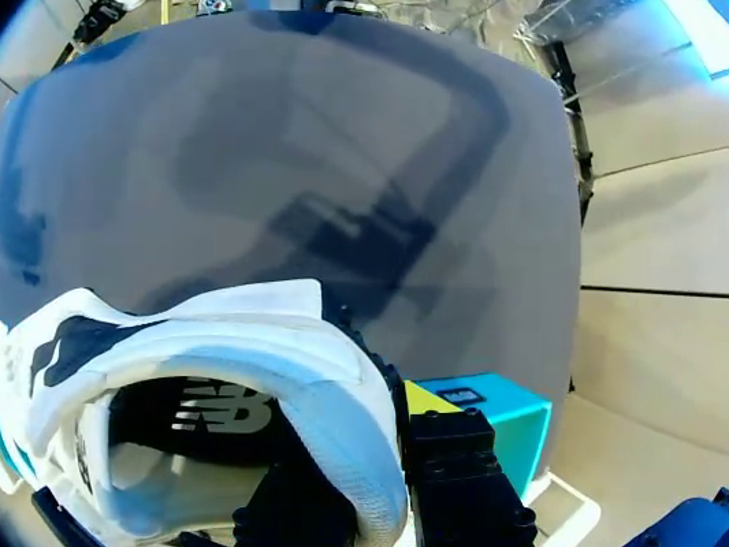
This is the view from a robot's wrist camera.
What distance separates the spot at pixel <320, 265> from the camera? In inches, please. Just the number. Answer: 15.0
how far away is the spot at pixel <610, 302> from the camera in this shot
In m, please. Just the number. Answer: 0.975
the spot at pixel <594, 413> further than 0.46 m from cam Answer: Yes
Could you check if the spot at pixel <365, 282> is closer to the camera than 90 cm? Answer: Yes
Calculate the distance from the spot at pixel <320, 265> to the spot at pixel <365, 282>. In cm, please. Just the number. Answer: 6.5
